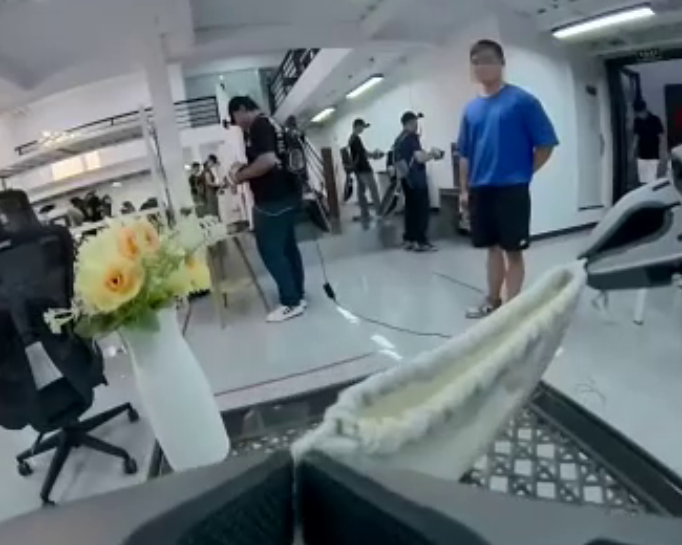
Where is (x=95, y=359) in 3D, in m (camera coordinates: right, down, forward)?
(-0.958, 0.337, 0.986)

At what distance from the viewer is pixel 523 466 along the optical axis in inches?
13.12

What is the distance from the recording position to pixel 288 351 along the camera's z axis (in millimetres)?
1970

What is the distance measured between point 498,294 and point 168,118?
348.0 cm

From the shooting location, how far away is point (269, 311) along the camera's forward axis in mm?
2585

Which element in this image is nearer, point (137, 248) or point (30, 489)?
point (137, 248)

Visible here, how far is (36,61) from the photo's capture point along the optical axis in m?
1.963

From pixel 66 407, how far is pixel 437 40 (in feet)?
17.002

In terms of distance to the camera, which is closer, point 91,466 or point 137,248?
point 137,248

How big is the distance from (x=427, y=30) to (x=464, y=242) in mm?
2869

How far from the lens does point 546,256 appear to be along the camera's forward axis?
3.239m

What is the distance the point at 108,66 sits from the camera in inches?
98.87

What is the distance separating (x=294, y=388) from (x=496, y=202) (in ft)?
5.014

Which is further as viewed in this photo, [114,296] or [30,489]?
[30,489]

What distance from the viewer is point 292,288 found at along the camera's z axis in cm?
245.7

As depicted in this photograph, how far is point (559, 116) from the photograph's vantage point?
355.1cm

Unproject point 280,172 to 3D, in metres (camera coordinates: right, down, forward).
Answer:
(-0.427, -0.728, 2.209)

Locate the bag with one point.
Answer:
(456, 374)
